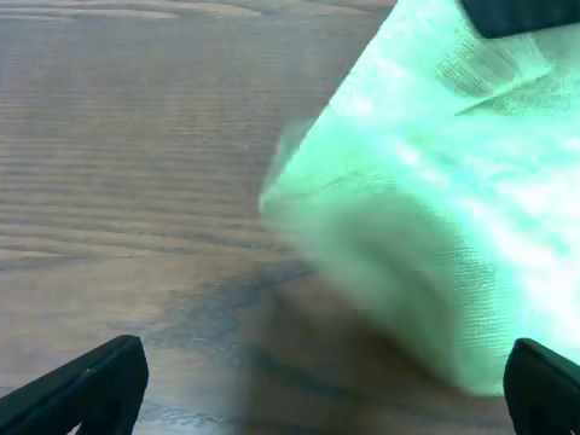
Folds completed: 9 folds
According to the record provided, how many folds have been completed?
The record states that 9 folds have been completed.
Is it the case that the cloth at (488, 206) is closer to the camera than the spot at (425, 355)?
No
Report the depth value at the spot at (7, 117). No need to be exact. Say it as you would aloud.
Twenty-six centimetres
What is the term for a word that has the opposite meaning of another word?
Such a word is called an antonym.
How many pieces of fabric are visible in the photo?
One piece
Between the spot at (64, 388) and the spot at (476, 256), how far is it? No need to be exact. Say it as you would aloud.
Eighteen centimetres
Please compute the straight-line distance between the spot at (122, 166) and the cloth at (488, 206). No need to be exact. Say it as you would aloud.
Twenty-one centimetres
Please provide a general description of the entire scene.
A light green piece of fabric, partly blurred, occupies the right side of the view above a dark brown surface with a wood grain. Black parts, which appear to belong to a gripper, are visible at the lower left and lower right corners, and another dark object is at the upper right edge.
